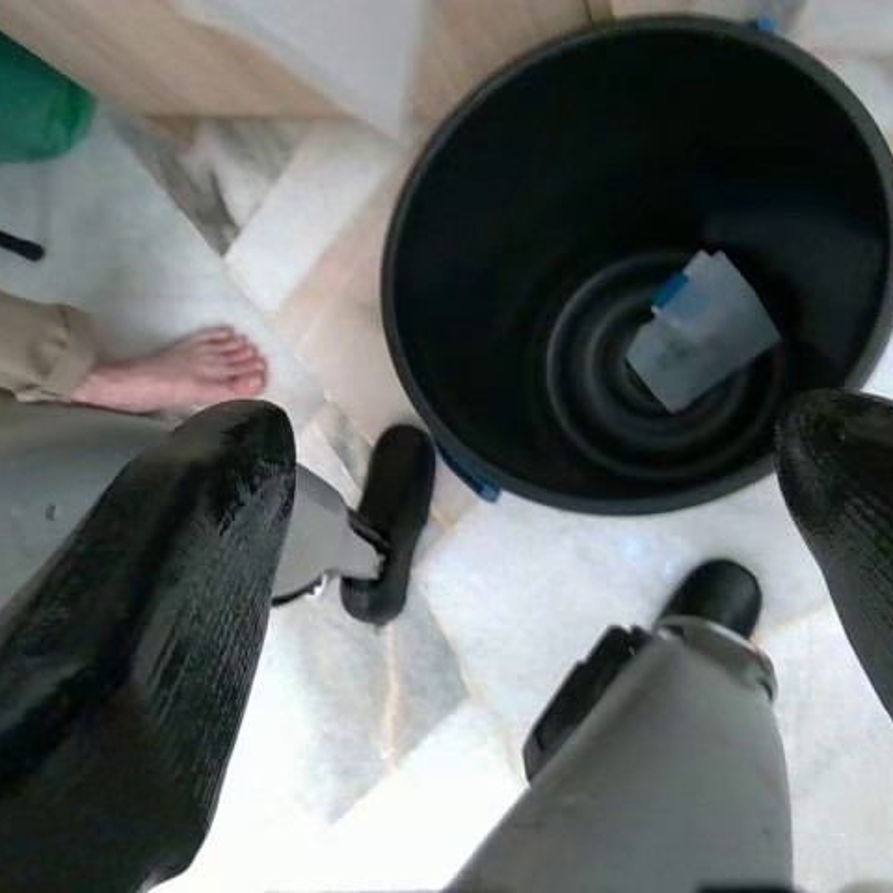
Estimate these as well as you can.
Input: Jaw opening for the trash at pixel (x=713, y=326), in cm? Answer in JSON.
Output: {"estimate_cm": 11.6}
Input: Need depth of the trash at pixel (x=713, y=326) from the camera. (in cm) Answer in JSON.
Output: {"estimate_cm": 63.9}
